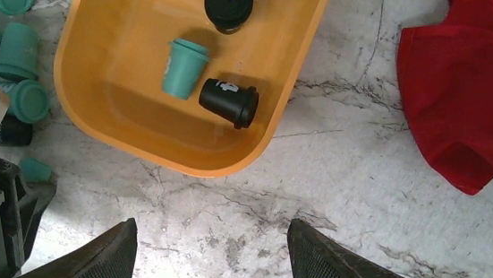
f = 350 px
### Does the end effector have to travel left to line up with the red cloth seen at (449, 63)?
No.

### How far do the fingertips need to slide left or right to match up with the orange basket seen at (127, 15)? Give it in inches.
Left by 2.8 inches.

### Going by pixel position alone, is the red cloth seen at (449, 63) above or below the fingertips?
Above.

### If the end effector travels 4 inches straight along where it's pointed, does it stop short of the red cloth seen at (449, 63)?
Yes.

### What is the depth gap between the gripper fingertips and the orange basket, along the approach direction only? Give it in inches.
8.8 inches.

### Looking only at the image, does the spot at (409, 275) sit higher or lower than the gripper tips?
Lower.

